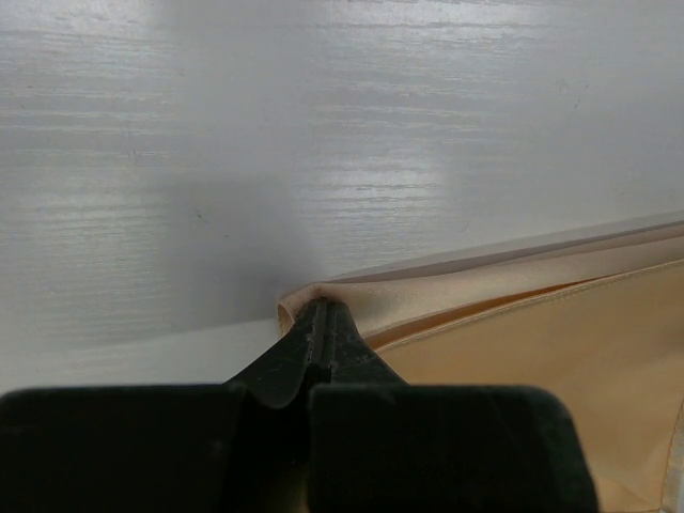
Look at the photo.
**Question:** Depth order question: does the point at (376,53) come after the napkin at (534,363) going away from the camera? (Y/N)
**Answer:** N

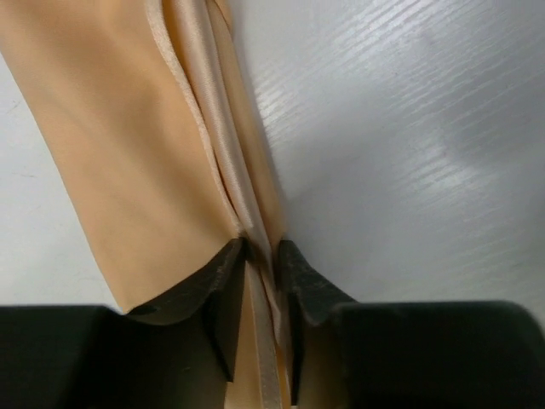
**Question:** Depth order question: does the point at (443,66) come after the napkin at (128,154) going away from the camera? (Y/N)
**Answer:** N

